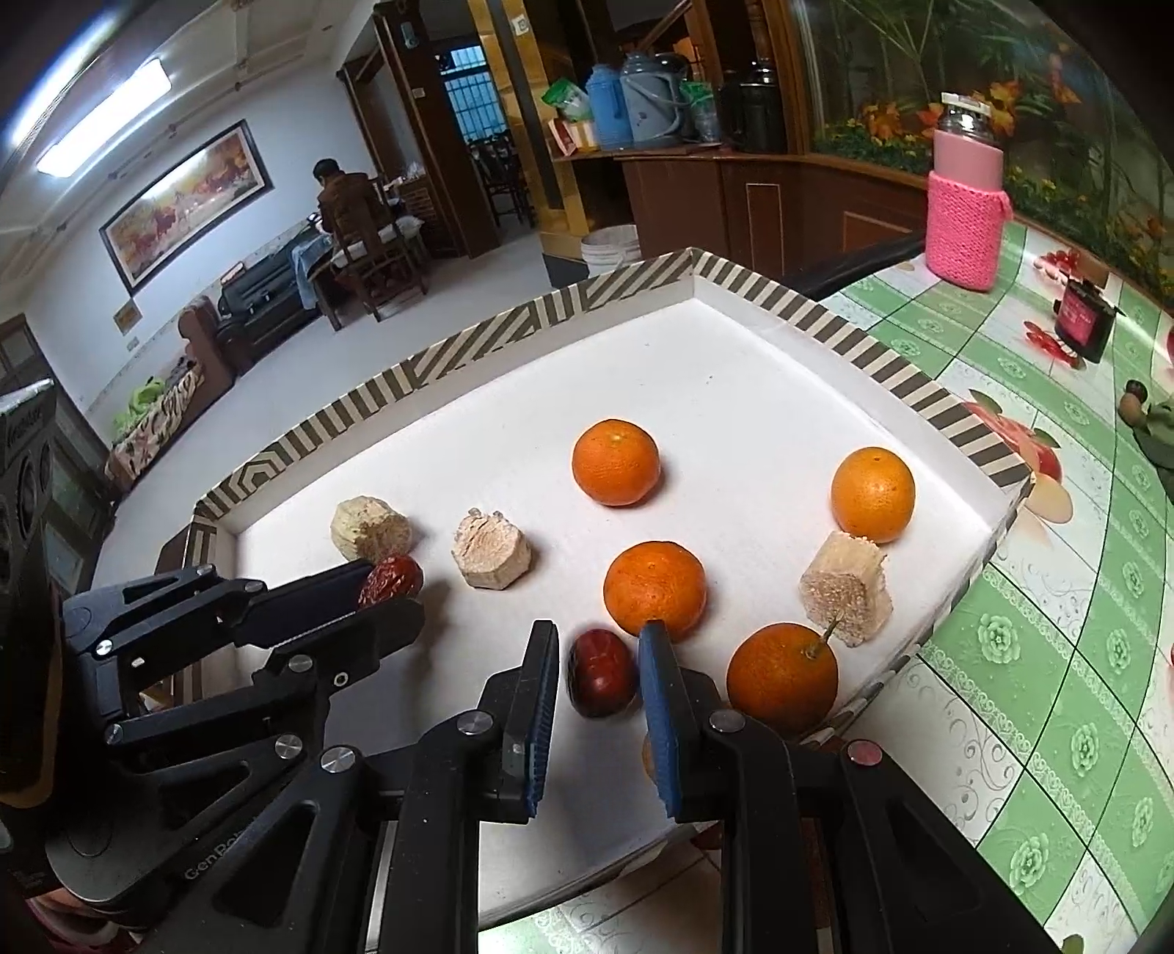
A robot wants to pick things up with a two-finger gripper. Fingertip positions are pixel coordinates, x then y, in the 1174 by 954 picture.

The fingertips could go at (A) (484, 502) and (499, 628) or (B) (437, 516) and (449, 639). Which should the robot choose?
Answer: A

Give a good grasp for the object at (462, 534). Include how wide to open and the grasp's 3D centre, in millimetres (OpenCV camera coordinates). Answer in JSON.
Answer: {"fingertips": [[440, 594], [550, 527]], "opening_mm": 47, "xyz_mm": [-35, 14, 161]}

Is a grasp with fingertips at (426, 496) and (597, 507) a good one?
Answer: No

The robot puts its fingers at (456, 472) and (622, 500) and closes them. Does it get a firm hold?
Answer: No

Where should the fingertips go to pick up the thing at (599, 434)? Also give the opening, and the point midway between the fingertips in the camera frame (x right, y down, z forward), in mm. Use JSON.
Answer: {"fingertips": [[561, 435], [686, 535]], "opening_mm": 73, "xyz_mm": [10, -17, 173]}

